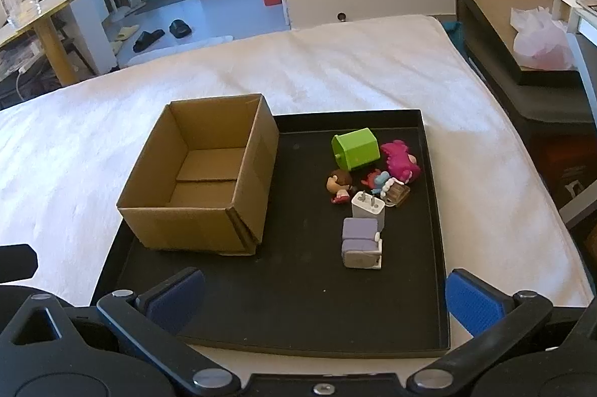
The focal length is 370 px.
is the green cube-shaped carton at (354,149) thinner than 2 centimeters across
Nope
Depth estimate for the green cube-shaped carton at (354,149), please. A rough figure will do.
About 48 centimeters from the camera.
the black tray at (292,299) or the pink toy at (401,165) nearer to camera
The black tray is closest.
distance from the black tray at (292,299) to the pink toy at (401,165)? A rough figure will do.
Somewhere around 21 centimeters.
